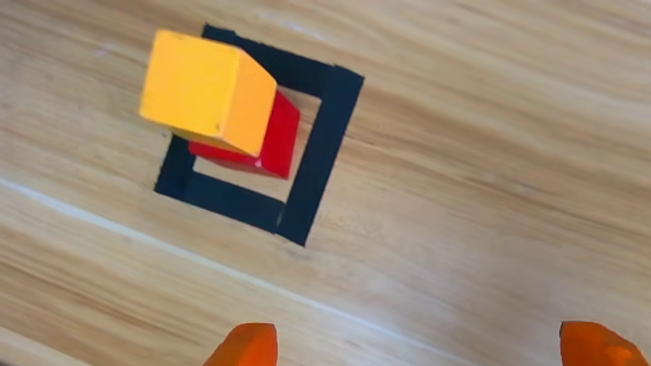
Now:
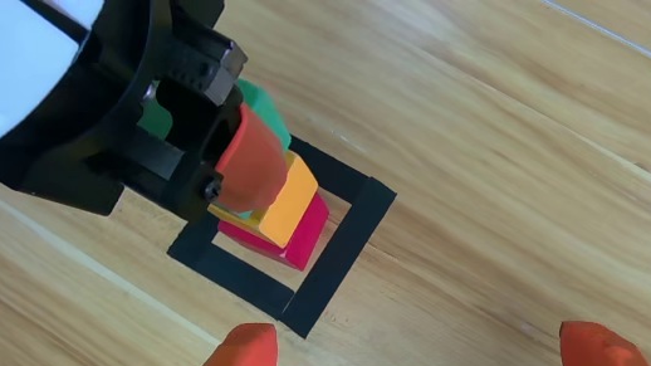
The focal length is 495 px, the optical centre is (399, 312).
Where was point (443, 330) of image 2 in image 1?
[437, 209]
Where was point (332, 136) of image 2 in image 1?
[285, 29]
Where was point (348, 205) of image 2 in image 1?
[318, 101]
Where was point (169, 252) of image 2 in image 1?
[156, 189]
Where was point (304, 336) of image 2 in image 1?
[303, 244]
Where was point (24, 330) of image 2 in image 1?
[47, 292]
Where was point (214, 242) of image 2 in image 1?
[195, 169]
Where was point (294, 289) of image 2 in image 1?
[284, 200]
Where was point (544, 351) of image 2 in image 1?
[543, 209]
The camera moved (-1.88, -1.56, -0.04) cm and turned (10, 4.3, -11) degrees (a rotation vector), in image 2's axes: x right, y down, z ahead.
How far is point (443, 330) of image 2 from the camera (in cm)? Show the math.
In image 1: (437, 209)
Lens distortion: small
With the camera's turn undone = (437, 209) rotated by (-10, -4.3, 11) degrees = (410, 302)
Parallax in x = 410 − 443 = -33 px
Pixels from centre = 410 − 399 = 11 px
Depth = (focal length × move right − pixels from centre × move ahead) ÷ parallax = (495 × (-1.88) − 11 × (-0.04)) ÷ (-33) = (-930.6 − (-0.44)) ÷ (-33) = -930.16 ÷ (-33) = 28.2 cm
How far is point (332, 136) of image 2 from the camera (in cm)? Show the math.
In image 1: (285, 29)
Lens distortion: small
With the camera's turn undone = (285, 29) rotated by (-10, -4.3, 11) degrees = (301, 112)
Parallax in x = 301 − 332 = -31 px
Pixels from centre = 301 − 399 = -98 px
Depth = (focal length × move right − pixels from centre × move ahead) ÷ parallax = (495 × (-1.88) − (-98) × (-0.04)) ÷ (-31) = (-930.6 − 3.92) ÷ (-31) = -934.52 ÷ (-31) = 30.1 cm
